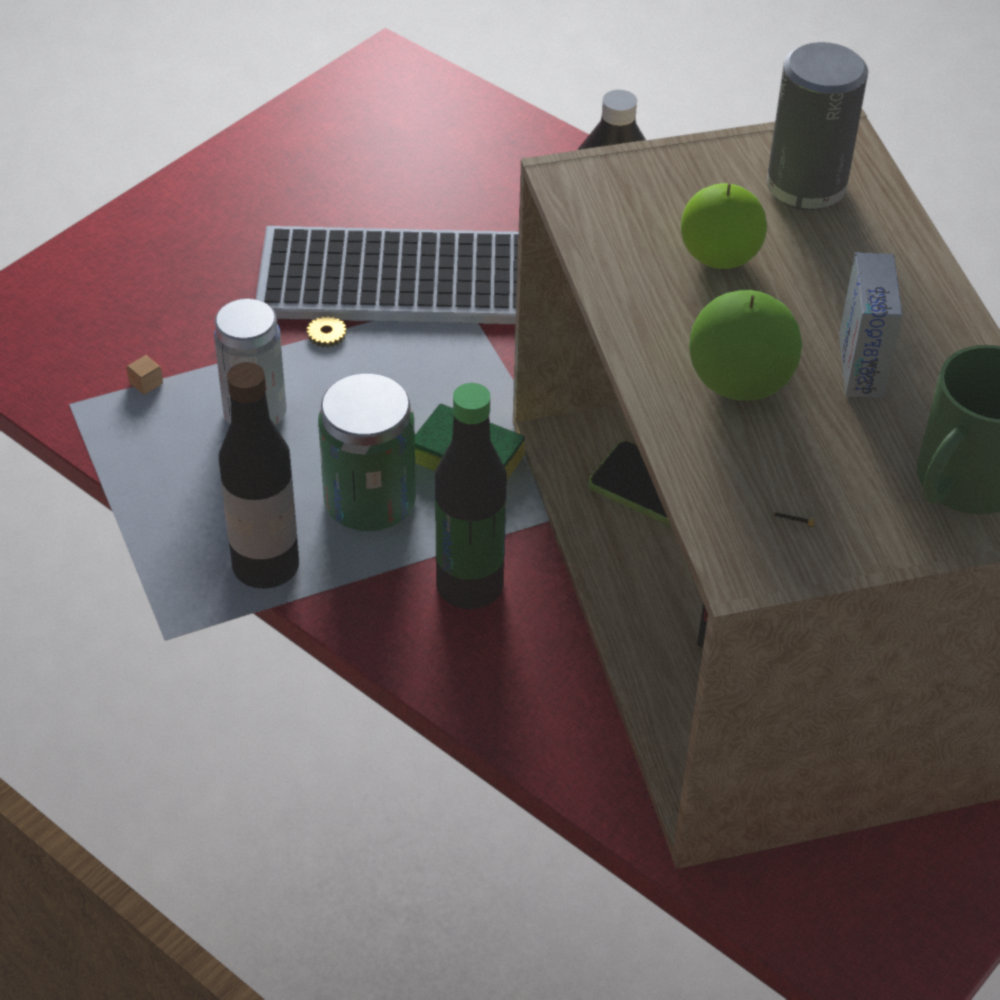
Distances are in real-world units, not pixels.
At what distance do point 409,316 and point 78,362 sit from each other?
1.071ft

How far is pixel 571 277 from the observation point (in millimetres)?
1555

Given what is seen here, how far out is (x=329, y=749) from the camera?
2.591 m

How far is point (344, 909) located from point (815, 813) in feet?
3.344

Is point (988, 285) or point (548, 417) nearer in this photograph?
point (548, 417)

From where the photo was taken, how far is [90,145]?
344.3cm

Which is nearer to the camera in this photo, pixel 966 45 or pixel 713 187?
pixel 713 187

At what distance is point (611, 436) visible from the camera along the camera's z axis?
1859 mm

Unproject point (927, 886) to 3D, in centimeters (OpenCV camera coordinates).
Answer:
(33.4, 30.2, 154.9)

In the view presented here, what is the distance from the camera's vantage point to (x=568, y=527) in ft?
5.843

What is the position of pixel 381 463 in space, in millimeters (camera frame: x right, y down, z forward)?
(-103, -32, 1719)

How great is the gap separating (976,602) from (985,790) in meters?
0.261

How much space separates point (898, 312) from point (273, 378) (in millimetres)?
645

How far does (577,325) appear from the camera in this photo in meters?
1.797

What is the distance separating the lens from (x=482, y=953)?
7.852 ft

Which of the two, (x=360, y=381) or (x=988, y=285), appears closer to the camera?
(x=360, y=381)

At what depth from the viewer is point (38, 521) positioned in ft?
9.355

